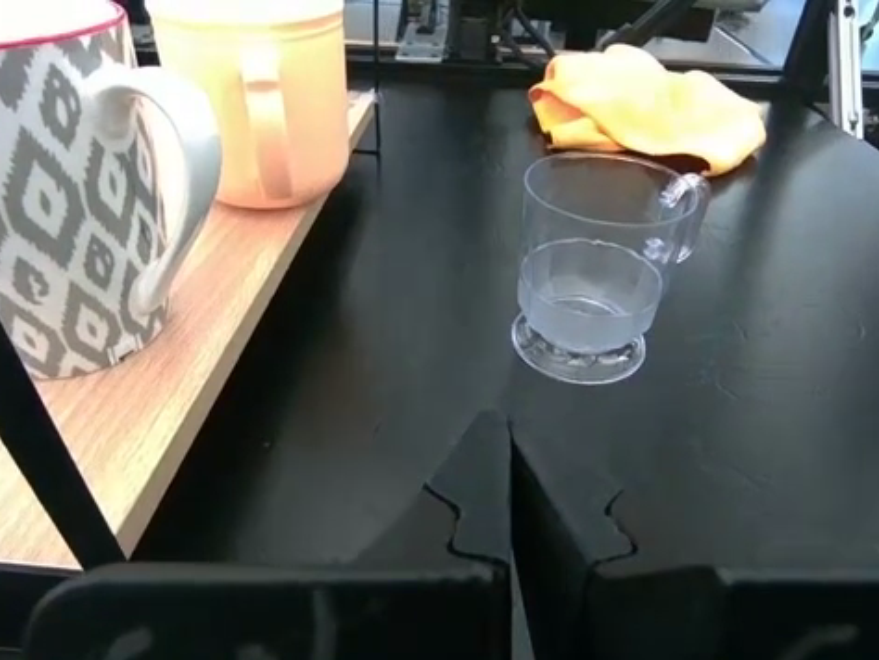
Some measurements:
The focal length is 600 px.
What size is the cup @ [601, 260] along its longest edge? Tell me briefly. Estimated 4.2 inches.
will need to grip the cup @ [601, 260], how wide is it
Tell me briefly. Around 2.5 inches across.
